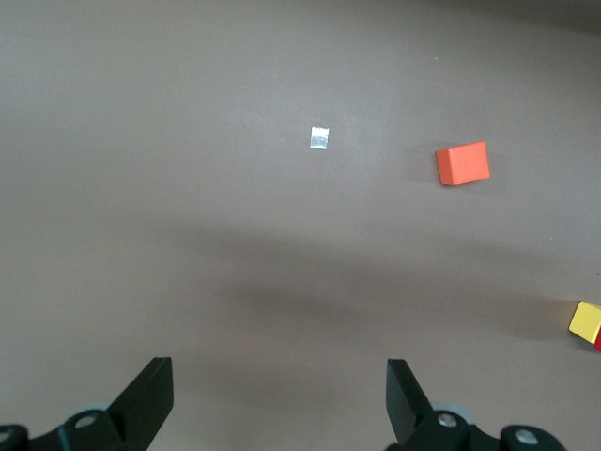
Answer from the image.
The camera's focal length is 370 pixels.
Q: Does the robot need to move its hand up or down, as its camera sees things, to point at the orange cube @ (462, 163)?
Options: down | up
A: up
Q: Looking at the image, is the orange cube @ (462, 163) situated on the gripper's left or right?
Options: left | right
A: right
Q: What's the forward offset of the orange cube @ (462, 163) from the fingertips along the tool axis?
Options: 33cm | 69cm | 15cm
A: 33cm
